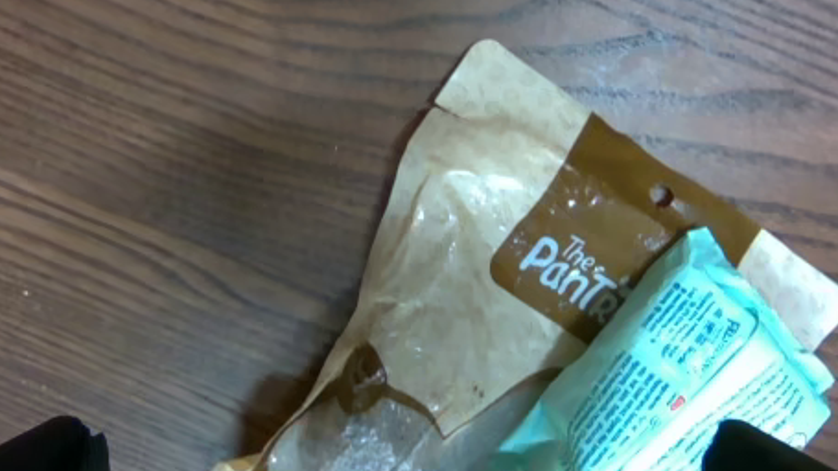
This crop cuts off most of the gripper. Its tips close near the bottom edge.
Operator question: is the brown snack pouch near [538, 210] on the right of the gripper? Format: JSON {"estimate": true}
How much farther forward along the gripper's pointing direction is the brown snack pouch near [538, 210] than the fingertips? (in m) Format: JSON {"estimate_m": 0.098}
